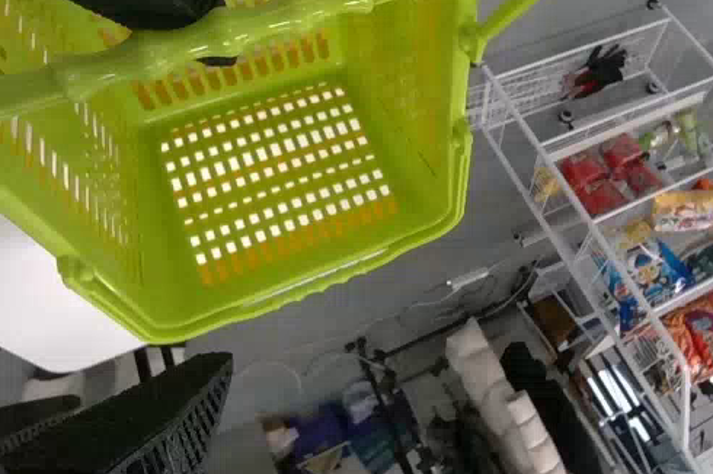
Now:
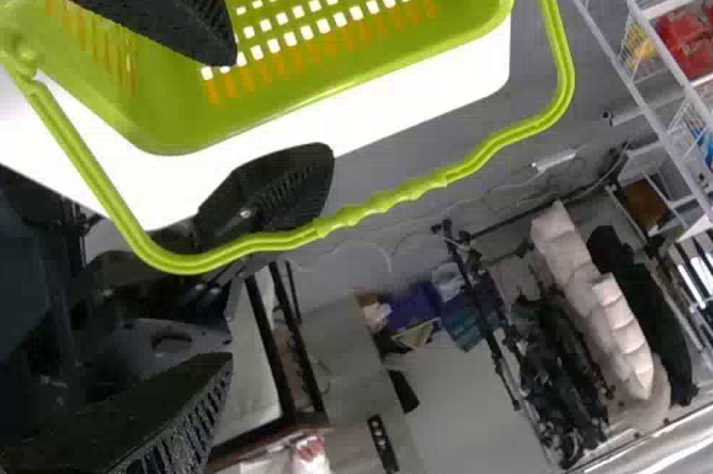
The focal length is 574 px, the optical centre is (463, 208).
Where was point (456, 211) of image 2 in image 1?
[371, 329]
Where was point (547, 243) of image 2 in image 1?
[462, 361]
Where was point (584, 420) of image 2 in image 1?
out of view
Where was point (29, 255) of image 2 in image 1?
out of view
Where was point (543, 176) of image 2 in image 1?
[458, 293]
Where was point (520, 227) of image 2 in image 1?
[434, 344]
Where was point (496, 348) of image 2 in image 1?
[410, 473]
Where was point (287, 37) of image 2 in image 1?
[270, 222]
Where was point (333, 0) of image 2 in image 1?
[310, 192]
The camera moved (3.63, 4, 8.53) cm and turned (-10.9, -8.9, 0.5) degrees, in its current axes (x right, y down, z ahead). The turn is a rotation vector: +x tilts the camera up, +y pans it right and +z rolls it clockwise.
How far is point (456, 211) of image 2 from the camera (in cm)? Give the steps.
In image 1: (371, 329)
Lens distortion: small
Corrected for the turn = (371, 329) rotated by (10.9, 8.9, -0.5) degrees = (463, 217)
Parallax in x = 463 − 456 = 7 px, too small to triangulate
Depth ≈ 331.5 cm
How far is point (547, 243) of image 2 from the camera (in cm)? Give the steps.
In image 1: (462, 361)
Lens distortion: small
Corrected for the turn = (462, 361) rotated by (10.9, 8.9, -0.5) degrees = (552, 249)
Parallax in y = 249 − 243 = 6 px, too small to triangulate
Depth ≈ 329.6 cm
